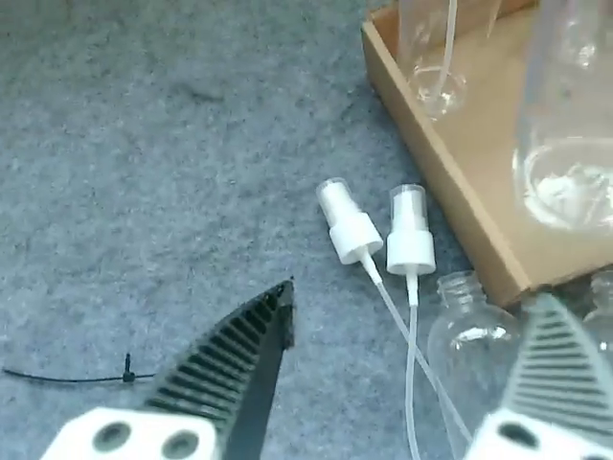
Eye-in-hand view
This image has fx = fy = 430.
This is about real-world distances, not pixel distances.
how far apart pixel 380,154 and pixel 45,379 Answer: The distance is about 21.6 centimetres.
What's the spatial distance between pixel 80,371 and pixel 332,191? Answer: 16.3 centimetres or so.
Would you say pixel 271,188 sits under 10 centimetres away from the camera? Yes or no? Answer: no
